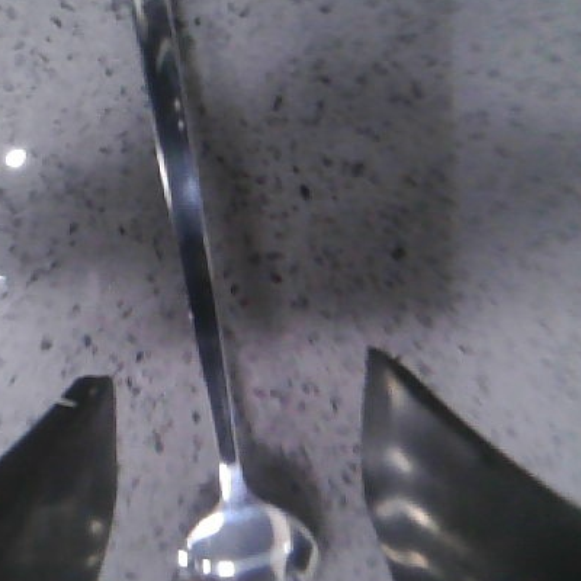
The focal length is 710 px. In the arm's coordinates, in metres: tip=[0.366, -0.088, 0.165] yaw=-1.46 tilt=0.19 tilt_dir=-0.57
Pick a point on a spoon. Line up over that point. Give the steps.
Spoon: pixel (246, 548)
Where the gripper would land: (220, 326)
Gap right in the picture ≈ 0.006 m
Gap up in the picture ≈ -0.059 m
Picture right, in the arm's axes = (cos(yaw), sin(yaw)) = (cos(-1.46), sin(-1.46)) = (0.111, -0.994)
Picture up, in the arm's axes = (-sin(yaw), cos(yaw)) = (0.994, 0.111)
Move = gap right * picture right + gap up * picture up = 0.006 * (0.111, -0.994) + (-0.059) * (0.994, 0.111) = (-0.058, -0.013) m
Goal = tip + move = (0.366, -0.088) + (-0.058, -0.013) = (0.308, -0.101) m
Distance to move = sqrt((-0.058)^2 + (-0.013)^2) = 0.059 m
Lined up before the move (within 0.02 m)? 0.059 >= 0.02, so no
